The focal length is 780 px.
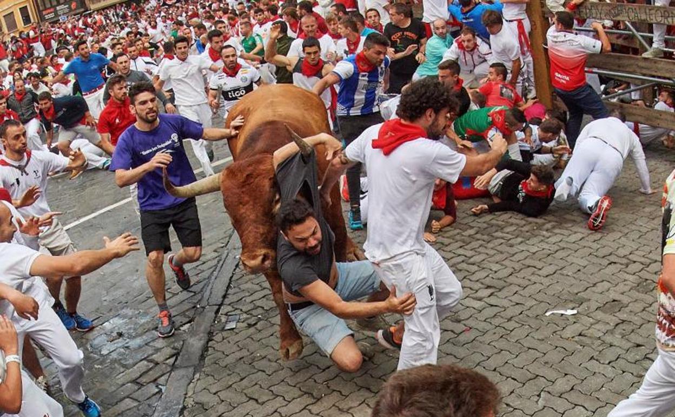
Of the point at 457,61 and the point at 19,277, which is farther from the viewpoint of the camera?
the point at 457,61

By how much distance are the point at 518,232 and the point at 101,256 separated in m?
4.79

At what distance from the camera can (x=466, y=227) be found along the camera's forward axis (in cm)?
891

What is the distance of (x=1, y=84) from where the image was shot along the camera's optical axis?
83.2 feet

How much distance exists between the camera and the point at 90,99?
675 inches

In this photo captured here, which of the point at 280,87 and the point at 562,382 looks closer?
the point at 562,382

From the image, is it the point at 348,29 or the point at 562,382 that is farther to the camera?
the point at 348,29

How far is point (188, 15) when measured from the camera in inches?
1236

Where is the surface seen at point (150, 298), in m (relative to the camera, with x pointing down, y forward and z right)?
(0.99, 8.63, -2.07)

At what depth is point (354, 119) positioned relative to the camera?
373 inches

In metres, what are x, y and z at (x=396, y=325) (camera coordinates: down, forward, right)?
(0.95, 6.37, 0.48)

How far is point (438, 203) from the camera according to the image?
29.5ft

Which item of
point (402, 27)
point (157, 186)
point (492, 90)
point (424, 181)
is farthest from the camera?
point (402, 27)

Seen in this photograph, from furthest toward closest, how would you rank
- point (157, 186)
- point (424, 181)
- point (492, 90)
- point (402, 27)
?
point (402, 27)
point (492, 90)
point (157, 186)
point (424, 181)

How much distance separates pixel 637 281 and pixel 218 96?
7.23 m

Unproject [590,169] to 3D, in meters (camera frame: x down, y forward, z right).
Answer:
(-0.43, 8.78, 2.84)

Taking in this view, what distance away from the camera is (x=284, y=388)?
632 cm

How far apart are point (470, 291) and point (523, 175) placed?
85.1 inches

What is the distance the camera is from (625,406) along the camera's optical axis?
4492 millimetres

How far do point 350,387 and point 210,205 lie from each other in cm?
554

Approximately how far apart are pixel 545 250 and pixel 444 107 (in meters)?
3.27

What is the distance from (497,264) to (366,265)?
2.03 metres

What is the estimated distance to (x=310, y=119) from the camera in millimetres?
8125
